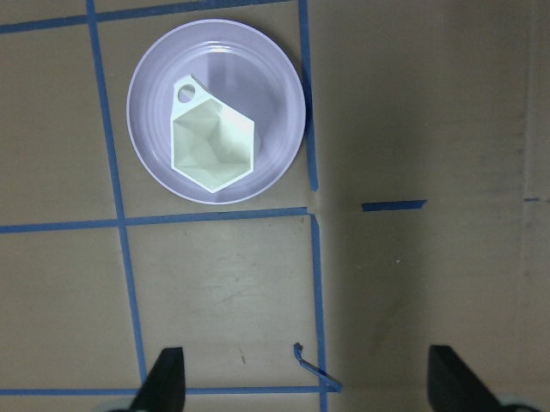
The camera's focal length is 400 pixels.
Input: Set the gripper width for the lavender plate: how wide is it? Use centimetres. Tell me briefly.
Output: Around 20cm, I'd say.
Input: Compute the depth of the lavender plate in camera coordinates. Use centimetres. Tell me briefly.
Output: 44cm or so.
